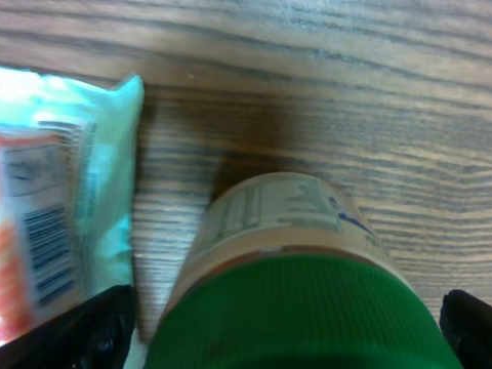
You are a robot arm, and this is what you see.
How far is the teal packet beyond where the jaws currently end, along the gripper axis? Approx. 0.029 metres.
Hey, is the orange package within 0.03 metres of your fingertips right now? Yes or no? No.
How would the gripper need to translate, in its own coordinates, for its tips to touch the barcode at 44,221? Left: 0.061 metres, up: 0.028 metres, back: 0.002 metres.
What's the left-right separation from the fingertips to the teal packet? Left: 0.081 metres.
